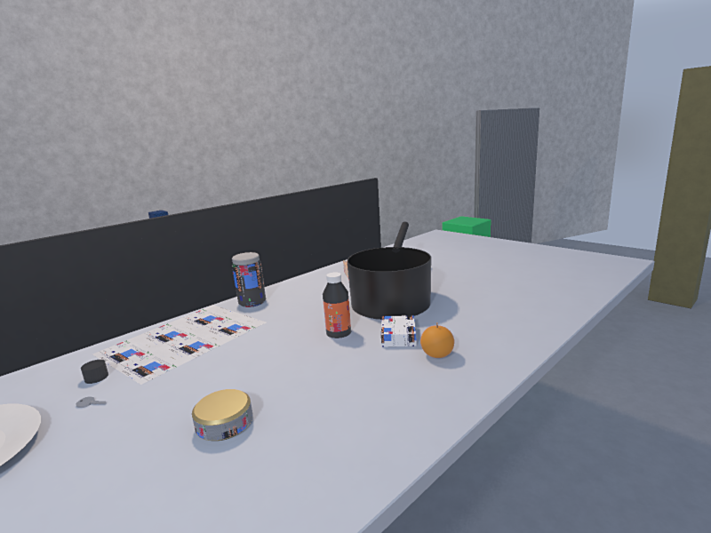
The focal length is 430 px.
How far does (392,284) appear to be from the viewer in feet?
3.058

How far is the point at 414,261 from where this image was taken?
1.089 meters

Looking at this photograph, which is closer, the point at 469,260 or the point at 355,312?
the point at 355,312

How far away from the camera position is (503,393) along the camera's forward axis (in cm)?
67.7

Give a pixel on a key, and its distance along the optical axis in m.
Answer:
(88, 402), 0.721 m

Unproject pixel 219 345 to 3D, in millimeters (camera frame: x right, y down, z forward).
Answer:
(-284, 165, 898)

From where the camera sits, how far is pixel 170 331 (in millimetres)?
977

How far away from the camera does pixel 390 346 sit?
84.2cm

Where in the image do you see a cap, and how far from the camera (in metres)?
[94,371], 0.783 metres

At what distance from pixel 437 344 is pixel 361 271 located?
0.263 metres

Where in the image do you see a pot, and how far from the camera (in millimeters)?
(391,285), 933 millimeters

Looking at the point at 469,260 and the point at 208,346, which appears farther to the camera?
the point at 469,260

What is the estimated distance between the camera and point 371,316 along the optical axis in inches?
38.27

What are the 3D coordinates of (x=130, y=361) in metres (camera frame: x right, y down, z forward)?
(-0.451, 0.190, 0.858)

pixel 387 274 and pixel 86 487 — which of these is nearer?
pixel 86 487

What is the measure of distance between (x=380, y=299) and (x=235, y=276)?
0.375m

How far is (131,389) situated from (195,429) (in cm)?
20.9

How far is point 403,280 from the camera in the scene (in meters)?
0.932

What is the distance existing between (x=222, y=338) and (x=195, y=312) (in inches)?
7.68

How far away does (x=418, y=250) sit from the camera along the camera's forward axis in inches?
42.17
